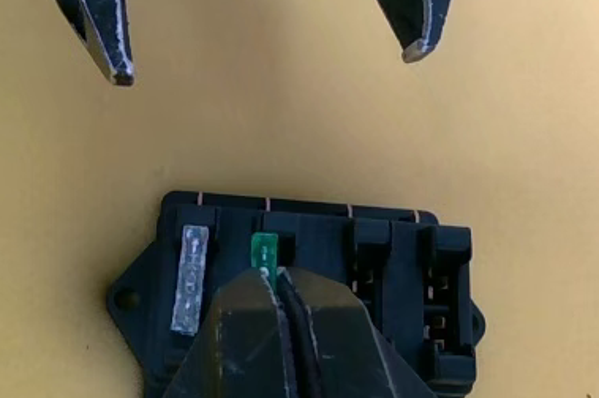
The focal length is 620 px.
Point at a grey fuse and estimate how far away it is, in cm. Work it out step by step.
Pixel: (190, 281)
Opposite edges: (183, 335), (197, 226)
Apparent span = sqrt((197 - 183)^2 + (335 - 226)^2) = 110 px
Real span: about 2.2 cm
Distance = focal length * real span / apparent span = 620 * 2.2 / 110 = 12.4 cm
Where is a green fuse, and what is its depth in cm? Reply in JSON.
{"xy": [264, 253], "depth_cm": 12.1}
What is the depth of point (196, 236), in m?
0.124
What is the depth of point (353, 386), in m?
0.065
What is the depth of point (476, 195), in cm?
14.6
